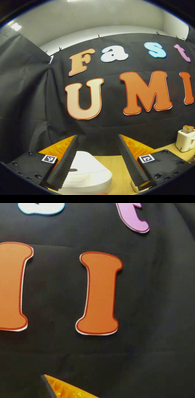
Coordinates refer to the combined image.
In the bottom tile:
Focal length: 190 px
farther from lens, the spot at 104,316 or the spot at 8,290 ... The spot at 104,316.
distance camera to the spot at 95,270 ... 632 millimeters.
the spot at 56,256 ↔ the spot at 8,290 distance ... 206 millimeters.
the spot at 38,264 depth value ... 560 millimeters.
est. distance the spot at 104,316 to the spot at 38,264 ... 292 millimeters.
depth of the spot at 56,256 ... 588 millimeters.
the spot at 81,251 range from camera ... 625 millimeters.
